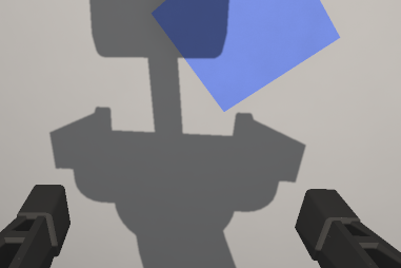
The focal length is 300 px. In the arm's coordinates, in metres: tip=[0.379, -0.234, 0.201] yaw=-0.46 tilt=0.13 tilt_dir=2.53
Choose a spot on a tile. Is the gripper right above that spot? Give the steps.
Tile: pixel (246, 15)
Spot straight below the gripper: (195, 86)
Offset right in the image ≈ 0.031 m
Offset up in the image ≈ 0.053 m
Image right, in the arm's axes = (cos(yaw), sin(yaw)) = (cos(-0.46), sin(-0.46)) = (0.896, -0.444)
Image up, in the arm's axes = (-sin(yaw), cos(yaw)) = (0.444, 0.896)
Move = offset right × image right + offset up × image up = 0.031 × (0.896, -0.444) + 0.053 × (0.444, 0.896) = (0.051, 0.034) m
Goal = tip + move = (0.379, -0.234) + (0.051, 0.034) = (0.430, -0.200) m
Distance to move = √(0.051² + 0.034²) = 0.061 m
Lined up (within 0.02 m)? 0.061 ≥ 0.02, so no
